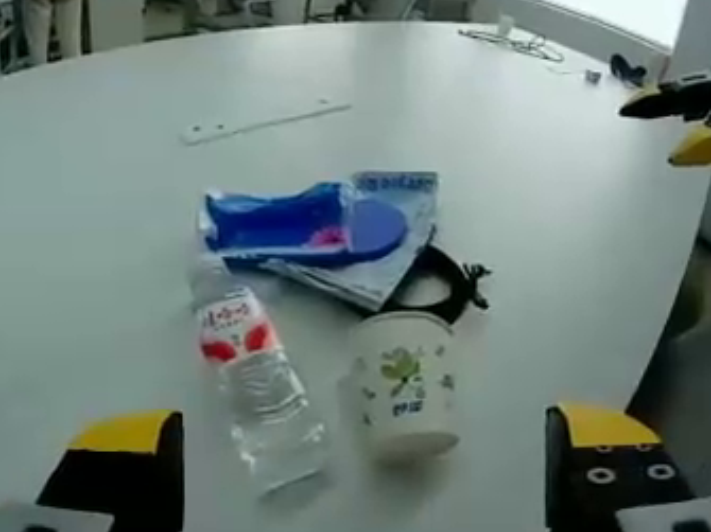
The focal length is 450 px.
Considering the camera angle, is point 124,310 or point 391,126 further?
point 391,126

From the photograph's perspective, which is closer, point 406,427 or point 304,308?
point 406,427

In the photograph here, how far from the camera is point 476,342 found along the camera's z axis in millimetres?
357

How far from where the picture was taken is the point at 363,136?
0.632m

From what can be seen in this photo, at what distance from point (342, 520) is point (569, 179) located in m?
0.586

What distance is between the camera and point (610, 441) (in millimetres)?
89

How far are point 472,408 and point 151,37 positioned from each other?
439.1 centimetres

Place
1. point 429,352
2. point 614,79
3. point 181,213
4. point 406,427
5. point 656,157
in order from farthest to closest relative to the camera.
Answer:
point 614,79
point 656,157
point 181,213
point 429,352
point 406,427

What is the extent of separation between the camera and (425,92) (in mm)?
834

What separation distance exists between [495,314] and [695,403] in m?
0.214

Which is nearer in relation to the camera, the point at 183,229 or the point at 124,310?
the point at 124,310

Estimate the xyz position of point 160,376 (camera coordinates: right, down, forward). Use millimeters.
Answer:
(-139, 82, 293)

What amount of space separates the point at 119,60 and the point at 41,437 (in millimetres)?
881

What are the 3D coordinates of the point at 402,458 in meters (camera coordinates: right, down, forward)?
(0.029, 0.124, 0.266)

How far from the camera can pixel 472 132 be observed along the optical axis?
70.2 centimetres

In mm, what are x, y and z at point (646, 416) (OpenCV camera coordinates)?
(266, 148, 335)

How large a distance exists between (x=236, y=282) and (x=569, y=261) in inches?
13.81

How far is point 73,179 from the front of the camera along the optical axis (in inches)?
18.11

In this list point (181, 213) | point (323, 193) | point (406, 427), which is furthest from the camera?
point (181, 213)

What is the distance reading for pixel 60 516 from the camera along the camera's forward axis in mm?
57

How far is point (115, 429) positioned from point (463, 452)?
244mm

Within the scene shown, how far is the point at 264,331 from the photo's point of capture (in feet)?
0.894

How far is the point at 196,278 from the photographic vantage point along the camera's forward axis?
32.2cm
